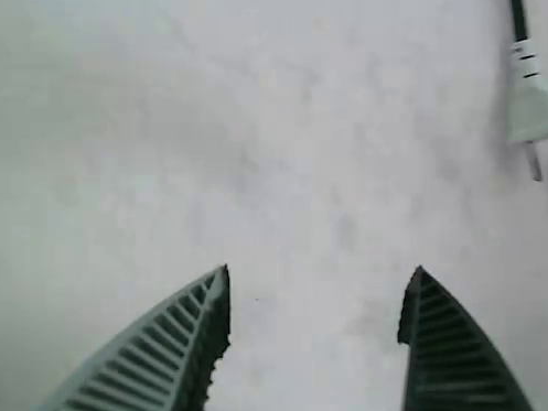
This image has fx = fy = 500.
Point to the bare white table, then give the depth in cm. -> (128, 95), 20.1 centimetres
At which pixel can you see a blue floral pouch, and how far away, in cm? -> not in this picture
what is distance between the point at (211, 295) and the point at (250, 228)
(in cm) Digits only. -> 9.9
